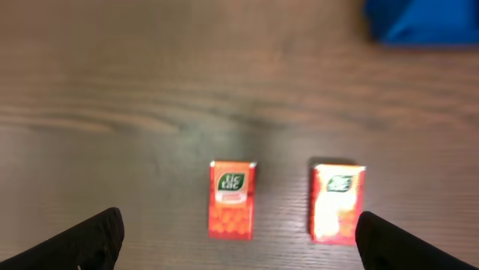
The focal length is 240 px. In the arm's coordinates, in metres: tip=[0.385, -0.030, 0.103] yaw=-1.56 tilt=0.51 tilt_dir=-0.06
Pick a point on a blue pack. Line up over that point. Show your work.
Blue pack: pixel (408, 22)
Where the gripper would land: (238, 185)
Offset right in the image ≈ 0.121 m
Offset up in the image ≈ 0.123 m
Image right, in the arm's axes = (cos(yaw), sin(yaw)) = (cos(-1.56), sin(-1.56)) = (0.011, -1.000)
Image up, in the arm's axes = (-sin(yaw), cos(yaw)) = (1.000, 0.011)
Move = offset right * image right + offset up * image up = 0.121 * (0.011, -1.000) + 0.123 * (1.000, 0.011) = (0.124, -0.120) m
New position = tip + move = (0.385, -0.030) + (0.124, -0.120) = (0.509, -0.150) m
Length of the move = sqrt(0.124^2 + (-0.120)^2) = 0.173 m
Lined up before the move (within 0.02 m)? 0.173 >= 0.02, so no
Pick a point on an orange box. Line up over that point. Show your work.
Orange box: pixel (232, 173)
Where the gripper would land: (238, 185)
Offset right in the image ≈ -0.005 m
Offset up in the image ≈ 0.010 m
Image right, in the arm's axes = (cos(yaw), sin(yaw)) = (cos(-1.56), sin(-1.56)) = (0.011, -1.000)
Image up, in the arm's axes = (-sin(yaw), cos(yaw)) = (1.000, 0.011)
Move = offset right * image right + offset up * image up = -0.005 * (0.011, -1.000) + 0.010 * (1.000, 0.011) = (0.010, 0.005) m
New position = tip + move = (0.385, -0.030) + (0.010, 0.005) = (0.395, -0.025) m
Length of the move = sqrt(0.010^2 + 0.005^2) = 0.011 m
Lined up before the move (within 0.02 m)? 0.011 < 0.02, so yes
